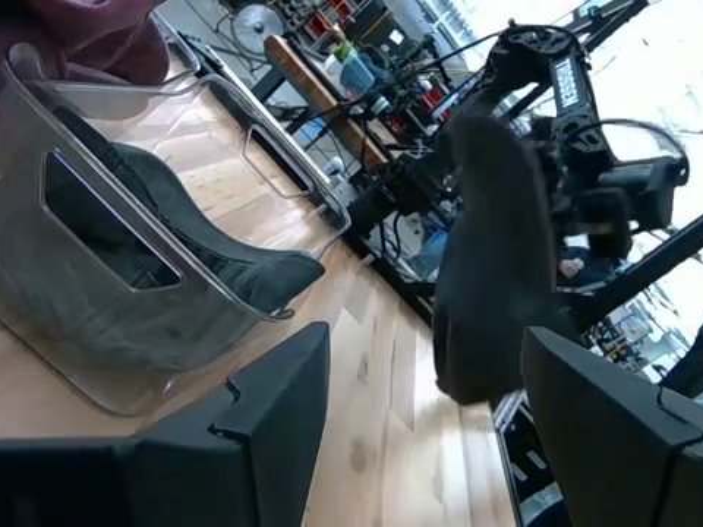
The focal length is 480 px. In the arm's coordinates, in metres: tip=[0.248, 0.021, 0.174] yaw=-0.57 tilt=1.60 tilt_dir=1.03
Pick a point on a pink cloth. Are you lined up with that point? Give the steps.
Pink cloth: at (94, 37)
Spot straight below the gripper: below the image
Gap right in the image ≈ -0.184 m
Gap up in the image ≈ 0.174 m
Image right, in the arm's axes = (cos(yaw), sin(yaw)) = (cos(-0.57), sin(-0.57)) = (0.842, -0.540)
Image up, in the arm's axes = (-sin(yaw), cos(yaw)) = (0.540, 0.842)
Move = gap right × image right + gap up × image up = -0.184 × (0.842, -0.540) + 0.174 × (0.540, 0.842) = (-0.061, 0.246) m
New position = tip + move = (0.248, 0.021) + (-0.061, 0.246) = (0.187, 0.267) m
Length of the move = √((-0.061)² + 0.246²) = 0.253 m
Lined up (within 0.02 m)? 0.253 ≥ 0.02, so no
